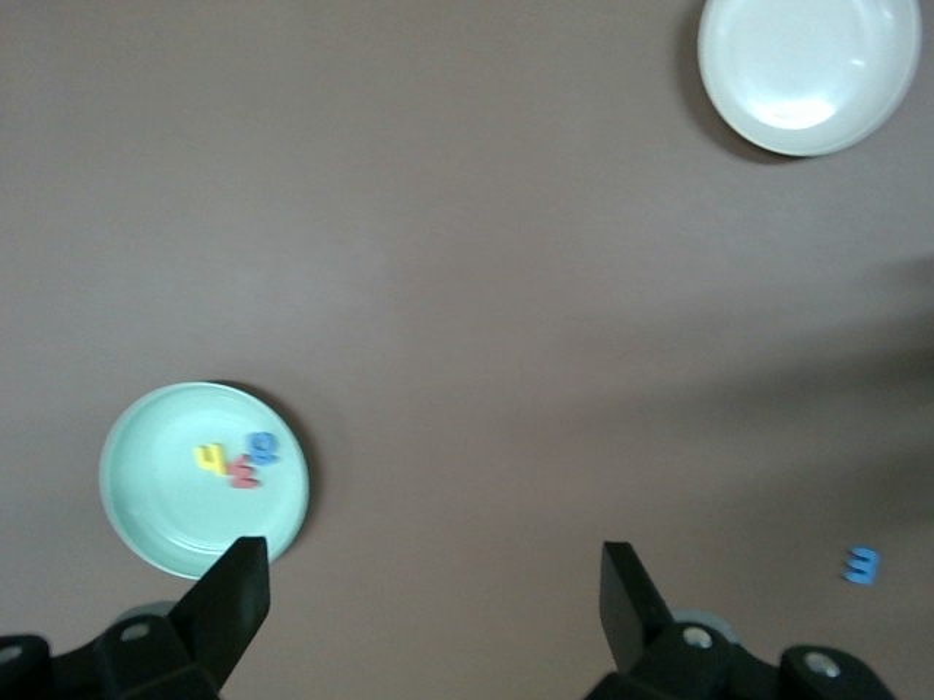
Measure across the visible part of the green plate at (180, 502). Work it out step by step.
True span ~ 20.1 cm
Edge pixels: (102, 500), (301, 454)
Apparent span = sqrt((301 - 102)**2 + (500 - 454)**2) = 204 px
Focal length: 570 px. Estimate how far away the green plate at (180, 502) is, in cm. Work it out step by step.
Distance = focal length * true span / apparent span = 570 * 20.1 / 204 = 56.2 cm
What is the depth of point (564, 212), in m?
0.55
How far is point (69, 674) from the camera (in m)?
0.10
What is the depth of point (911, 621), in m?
0.59
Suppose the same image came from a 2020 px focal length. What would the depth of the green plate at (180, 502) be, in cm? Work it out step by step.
Distance = focal length * true span / apparent span = 2020 * 20.1 / 204 = 199.0 cm
